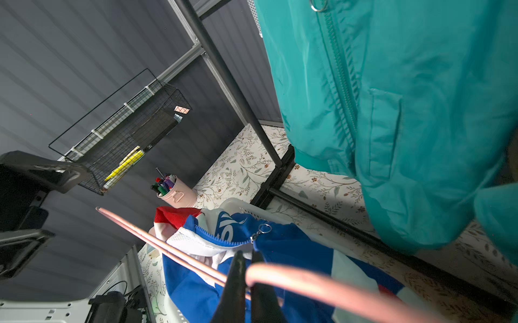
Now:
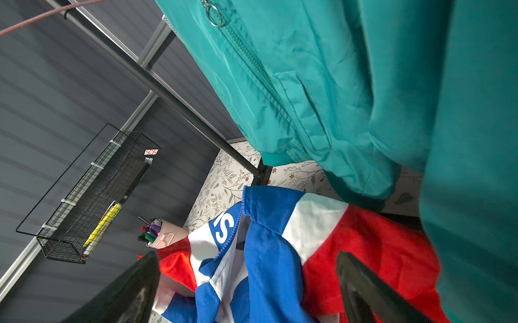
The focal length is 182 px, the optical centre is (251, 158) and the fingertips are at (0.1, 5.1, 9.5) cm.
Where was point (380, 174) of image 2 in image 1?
[441, 228]
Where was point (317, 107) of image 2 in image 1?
[399, 137]
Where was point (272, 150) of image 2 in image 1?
[313, 154]
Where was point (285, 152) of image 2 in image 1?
[326, 160]
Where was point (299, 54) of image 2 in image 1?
[420, 82]
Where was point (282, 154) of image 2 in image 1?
[321, 161]
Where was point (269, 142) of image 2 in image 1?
[314, 146]
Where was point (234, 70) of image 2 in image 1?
[312, 63]
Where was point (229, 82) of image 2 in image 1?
[296, 72]
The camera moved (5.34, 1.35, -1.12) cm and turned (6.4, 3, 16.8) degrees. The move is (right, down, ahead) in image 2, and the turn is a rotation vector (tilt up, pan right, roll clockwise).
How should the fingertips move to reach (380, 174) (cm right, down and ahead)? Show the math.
In image 1: (441, 228)
Lens distortion: small
Corrected for the turn = (441, 228) rotated by (-6.4, -3, -16.8) degrees = (442, 191)
Disparity in x = 442 - 380 = 62 px
Pixels from centre = 442 - 251 = 191 px
Depth = (focal length * move right - pixels from centre * move ahead) / disparity = (182 * 5.34 - 191 * (-1.12)) / 62 = (971.88 - (-213.92)) / 62 = 1185.8 / 62 = 19.1 cm
Right of the camera ≈ 13.6 cm
Down from the camera ≈ 1.5 cm
Offset = (right, down, depth) - fingertips = (13.6, 1.5, 19.1) - (0.1, 5.1, 9.5) = (13.5, -3.6, 9.6) cm
Between the fingers? no
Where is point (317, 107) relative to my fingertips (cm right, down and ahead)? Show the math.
In image 1: (399, 137)
Lens distortion: small
Corrected for the turn = (399, 137) rotated by (-6.4, -3, -16.8) degrees = (373, 119)
Disparity in x = 373 - 317 = 56 px
Pixels from centre = 373 - 251 = 122 px
Depth = (focal length * move right - pixels from centre * move ahead) / disparity = (182 * 5.34 - 122 * (-1.12)) / 56 = (971.88 - (-136.64)) / 56 = 1108.52 / 56 = 19.8 cm
Right of the camera ≈ 7.2 cm
Down from the camera ≈ -5.2 cm
Offset = (right, down, depth) - fingertips = (7.2, -5.2, 19.8) - (0.1, 5.1, 9.5) = (7.1, -10.3, 10.3) cm
Between the fingers? no
